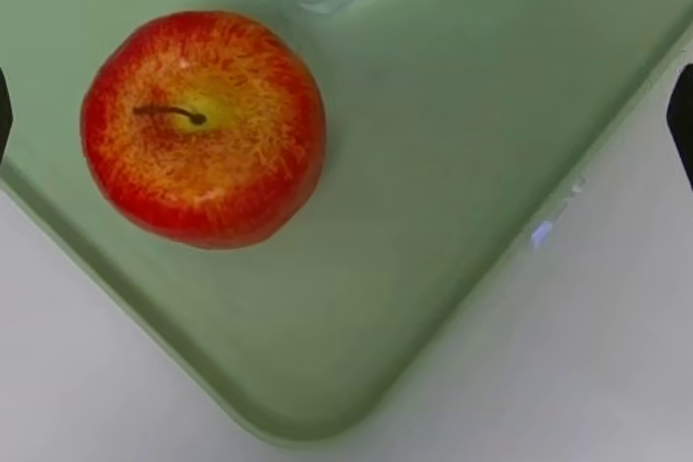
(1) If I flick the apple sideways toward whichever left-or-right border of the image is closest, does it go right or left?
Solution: left
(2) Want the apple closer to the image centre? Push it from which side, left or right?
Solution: left
